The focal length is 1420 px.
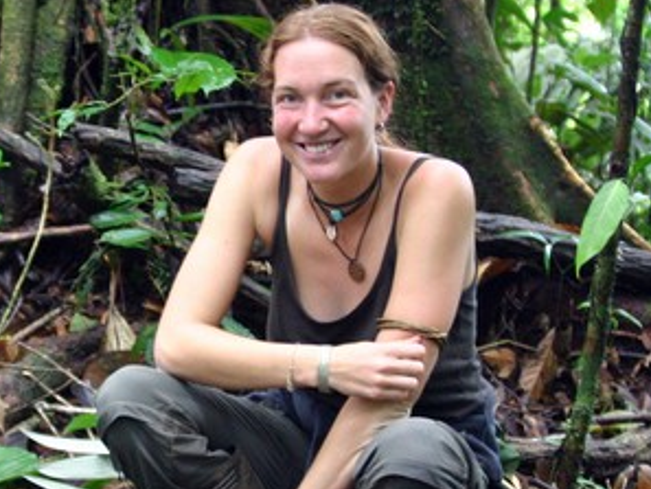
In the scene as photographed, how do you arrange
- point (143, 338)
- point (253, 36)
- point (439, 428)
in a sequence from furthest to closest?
point (253, 36)
point (143, 338)
point (439, 428)

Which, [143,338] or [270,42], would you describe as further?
[143,338]

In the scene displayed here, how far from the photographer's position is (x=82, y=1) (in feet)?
16.9

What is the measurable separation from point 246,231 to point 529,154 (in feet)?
5.74

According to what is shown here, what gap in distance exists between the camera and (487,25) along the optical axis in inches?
199

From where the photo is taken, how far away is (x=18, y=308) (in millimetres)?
4668

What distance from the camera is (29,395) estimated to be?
4220 millimetres

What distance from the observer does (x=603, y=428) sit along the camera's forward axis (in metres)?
4.31

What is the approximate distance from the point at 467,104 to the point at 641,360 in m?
1.02

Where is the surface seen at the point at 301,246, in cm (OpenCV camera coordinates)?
(-6, 1, 338)

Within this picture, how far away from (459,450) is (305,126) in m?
0.78

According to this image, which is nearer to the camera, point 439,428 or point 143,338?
point 439,428

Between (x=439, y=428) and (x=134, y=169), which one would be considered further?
(x=134, y=169)

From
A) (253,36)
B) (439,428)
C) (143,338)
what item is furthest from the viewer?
(253,36)

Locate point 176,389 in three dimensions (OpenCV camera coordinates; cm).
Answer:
(-34, 33, 326)

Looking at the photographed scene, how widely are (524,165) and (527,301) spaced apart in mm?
458

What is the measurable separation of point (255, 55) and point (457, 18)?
0.78 m

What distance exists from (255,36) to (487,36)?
0.84m

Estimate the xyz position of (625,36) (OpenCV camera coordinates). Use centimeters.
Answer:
(70, -49, 355)

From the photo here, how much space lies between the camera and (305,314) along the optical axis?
11.1ft

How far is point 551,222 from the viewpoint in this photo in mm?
4815

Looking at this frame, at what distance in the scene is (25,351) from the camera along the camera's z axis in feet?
14.5

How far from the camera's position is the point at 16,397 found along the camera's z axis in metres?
4.19
